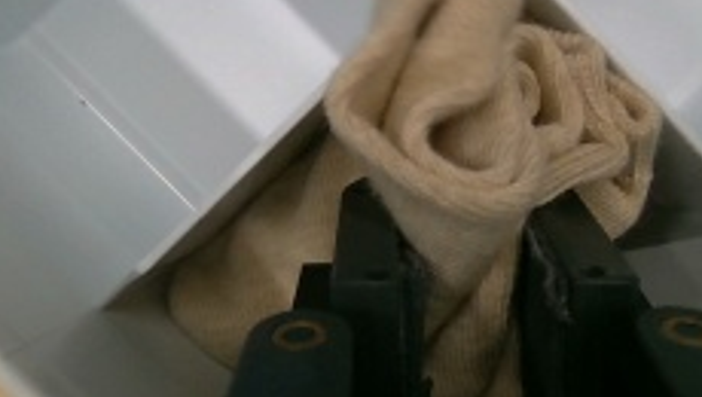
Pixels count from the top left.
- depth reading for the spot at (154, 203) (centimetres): 15
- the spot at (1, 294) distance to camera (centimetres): 8
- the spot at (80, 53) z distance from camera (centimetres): 15
